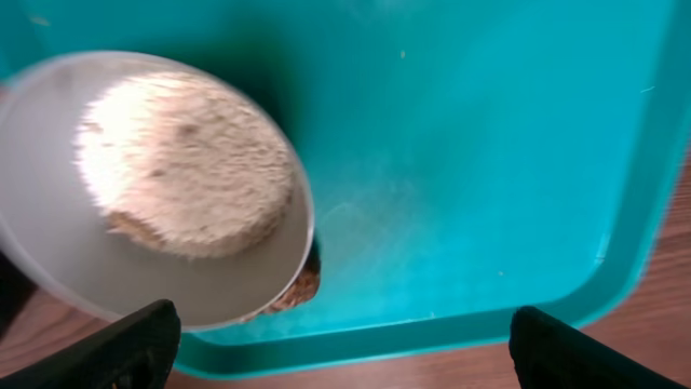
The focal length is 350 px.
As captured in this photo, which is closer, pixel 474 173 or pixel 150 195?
pixel 150 195

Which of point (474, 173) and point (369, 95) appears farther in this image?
point (474, 173)

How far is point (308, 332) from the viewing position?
0.801ft

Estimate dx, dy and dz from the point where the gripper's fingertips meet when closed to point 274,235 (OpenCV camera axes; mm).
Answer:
(-37, -13, 91)

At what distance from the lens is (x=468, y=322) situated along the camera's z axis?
248 millimetres

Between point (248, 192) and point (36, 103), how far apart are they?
93 mm

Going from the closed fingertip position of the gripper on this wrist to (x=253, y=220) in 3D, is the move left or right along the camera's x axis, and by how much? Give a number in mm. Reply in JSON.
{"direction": "left", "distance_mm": 48}

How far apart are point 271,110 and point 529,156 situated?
0.15 metres

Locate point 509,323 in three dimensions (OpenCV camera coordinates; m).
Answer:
(0.116, 0.091, 0.248)

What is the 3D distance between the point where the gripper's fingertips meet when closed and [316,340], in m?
0.16

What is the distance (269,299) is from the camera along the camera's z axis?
176 mm

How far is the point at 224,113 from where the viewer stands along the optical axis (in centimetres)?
16.0

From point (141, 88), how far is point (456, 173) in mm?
164

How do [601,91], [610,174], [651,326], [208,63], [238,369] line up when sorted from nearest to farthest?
[208,63]
[601,91]
[610,174]
[238,369]
[651,326]

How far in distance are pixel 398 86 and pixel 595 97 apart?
10.9 centimetres

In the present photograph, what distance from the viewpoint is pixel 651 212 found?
200 millimetres

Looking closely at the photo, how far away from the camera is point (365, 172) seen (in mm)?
196

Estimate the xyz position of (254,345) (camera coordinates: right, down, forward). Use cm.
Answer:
(-6.4, 10.4, 24.3)

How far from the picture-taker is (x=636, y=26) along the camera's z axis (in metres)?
0.17

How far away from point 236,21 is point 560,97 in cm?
17.0

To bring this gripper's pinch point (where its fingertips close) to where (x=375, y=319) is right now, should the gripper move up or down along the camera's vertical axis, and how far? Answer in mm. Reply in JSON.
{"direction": "down", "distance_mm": 52}

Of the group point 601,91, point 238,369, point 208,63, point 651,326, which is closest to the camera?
point 208,63

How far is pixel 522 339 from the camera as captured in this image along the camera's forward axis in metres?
0.09

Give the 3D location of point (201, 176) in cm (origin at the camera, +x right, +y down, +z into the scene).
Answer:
(-7.1, -0.9, 17.2)

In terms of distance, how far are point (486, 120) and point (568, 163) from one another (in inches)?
2.40

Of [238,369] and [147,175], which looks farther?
[238,369]

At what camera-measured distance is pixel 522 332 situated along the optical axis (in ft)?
0.30
